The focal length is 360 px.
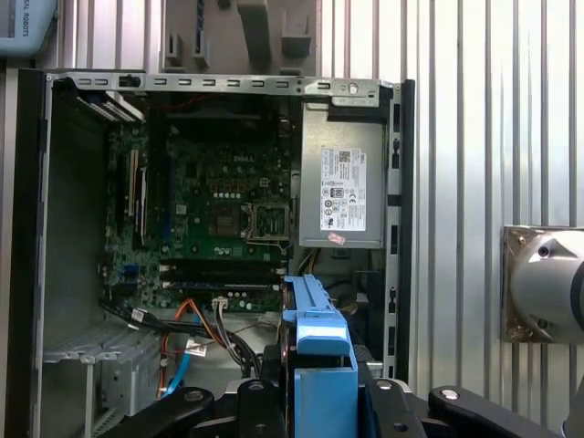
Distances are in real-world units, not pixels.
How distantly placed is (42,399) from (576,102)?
74.0cm

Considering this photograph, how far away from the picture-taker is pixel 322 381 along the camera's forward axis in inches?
4.64

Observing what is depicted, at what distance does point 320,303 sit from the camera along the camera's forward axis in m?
0.169

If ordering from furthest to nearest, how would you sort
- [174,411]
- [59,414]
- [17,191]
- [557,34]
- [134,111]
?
1. [557,34]
2. [134,111]
3. [59,414]
4. [17,191]
5. [174,411]

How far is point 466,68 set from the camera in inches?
19.94

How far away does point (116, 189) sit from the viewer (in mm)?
474

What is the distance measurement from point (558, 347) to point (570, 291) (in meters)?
0.149

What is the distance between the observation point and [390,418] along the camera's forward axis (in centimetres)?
9.5

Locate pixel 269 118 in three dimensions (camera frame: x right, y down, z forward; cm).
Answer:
(-2.0, -10.5, 36.3)

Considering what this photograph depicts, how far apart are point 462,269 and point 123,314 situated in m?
0.442

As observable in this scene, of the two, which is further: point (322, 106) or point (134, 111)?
point (134, 111)

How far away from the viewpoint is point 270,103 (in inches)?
13.76

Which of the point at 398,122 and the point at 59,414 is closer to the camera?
the point at 398,122

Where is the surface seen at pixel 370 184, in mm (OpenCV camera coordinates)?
(76, -36, 339)

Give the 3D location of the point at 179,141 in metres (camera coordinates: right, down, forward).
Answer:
(-0.146, -0.108, 0.479)

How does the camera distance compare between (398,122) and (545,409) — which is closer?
(398,122)

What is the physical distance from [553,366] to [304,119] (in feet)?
1.615

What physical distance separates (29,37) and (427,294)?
62.9 centimetres

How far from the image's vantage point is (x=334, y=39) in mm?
507

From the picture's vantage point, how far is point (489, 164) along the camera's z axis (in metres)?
0.504

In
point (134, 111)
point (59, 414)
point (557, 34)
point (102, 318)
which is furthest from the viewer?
point (557, 34)

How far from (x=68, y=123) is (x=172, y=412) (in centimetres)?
36.5

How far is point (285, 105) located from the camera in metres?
0.354
